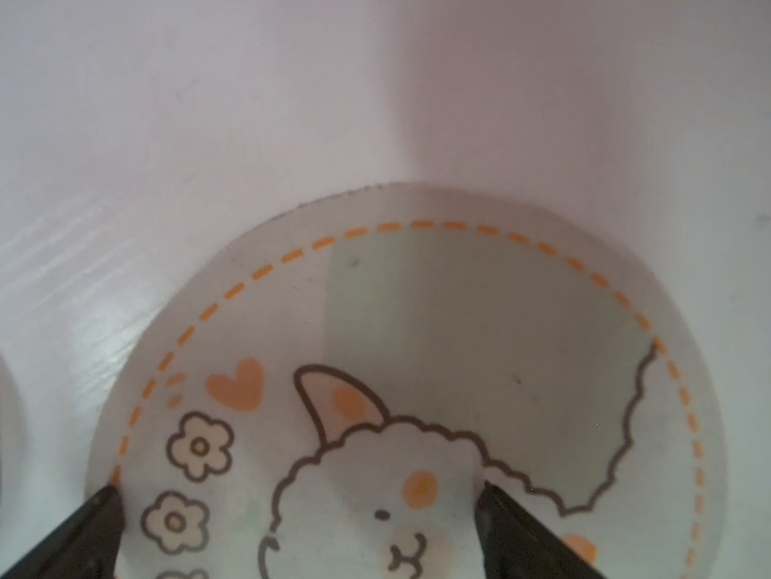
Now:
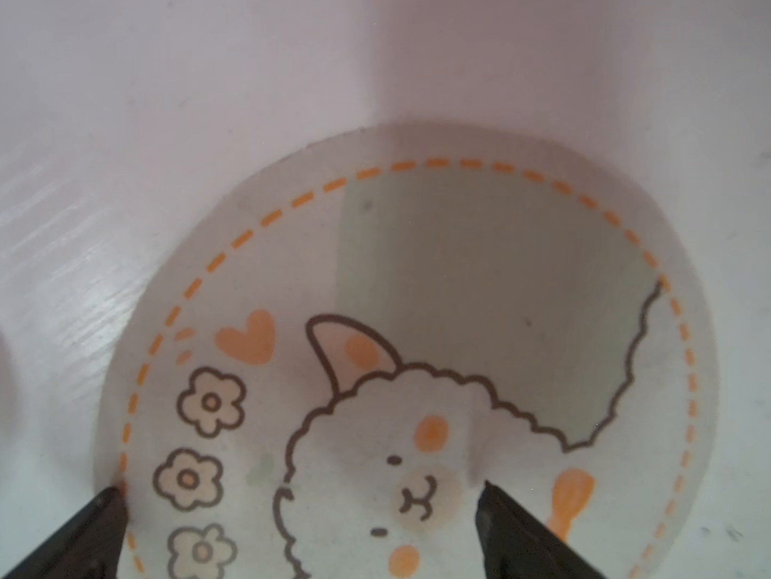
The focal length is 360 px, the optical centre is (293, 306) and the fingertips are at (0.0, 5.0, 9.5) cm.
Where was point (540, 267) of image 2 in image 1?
[528, 326]
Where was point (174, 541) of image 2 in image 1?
out of view
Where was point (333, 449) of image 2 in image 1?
[320, 500]
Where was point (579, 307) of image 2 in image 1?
[570, 367]
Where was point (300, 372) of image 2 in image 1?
[287, 420]
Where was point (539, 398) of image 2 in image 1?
[532, 458]
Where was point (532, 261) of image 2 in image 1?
[520, 320]
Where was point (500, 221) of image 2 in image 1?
[486, 280]
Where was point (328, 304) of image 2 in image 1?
[315, 355]
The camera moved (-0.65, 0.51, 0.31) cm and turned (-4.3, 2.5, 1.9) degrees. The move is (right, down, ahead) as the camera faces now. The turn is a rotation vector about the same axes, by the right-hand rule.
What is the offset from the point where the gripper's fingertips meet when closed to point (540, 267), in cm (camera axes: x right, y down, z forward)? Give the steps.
Same point in image 1: (528, 326)
Lens distortion: small
Without the rotation = (528, 326) rotated by (4.3, -2.5, -1.9) degrees = (506, 291)
Shift in x = 506 - 540 = -34 px
Pixels from centre = 506 - 293 = 213 px
Depth = (focal length * move right - pixels from centre * move ahead) / shift = (360 * (-0.65) - 213 * 0.31) / (-34) = (-234 - 66.03) / (-34) = -300.03 / (-34) = 8.8 cm
Right of the camera = (x - centre x) * depth / focal length = (540 - 293) * 8.8 / 360 = 6.0 cm
Down from the camera = (y - centre y) * depth / focal length = (267 - 306) * 8.8 / 360 = -1.0 cm
Offset = (right, down, depth) - fingertips = (6.0, -1.0, 8.8) - (0.0, 5.0, 9.5) = (6.0, -6.0, -0.7) cm
Would the fingertips close on that exact spot? no
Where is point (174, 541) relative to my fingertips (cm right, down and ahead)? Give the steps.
Same point in image 1: out of view, so can't triangulate
Estimated depth: about 9.9 cm
Right of the camera: about -3.3 cm
Down from the camera: about 6.1 cm
Offset = (right, down, depth) - fingertips = (-3.3, 6.1, 9.9) - (0.0, 5.0, 9.5) = (-3.3, 1.1, 0.4) cm
Would the fingertips close on that exact spot? maybe
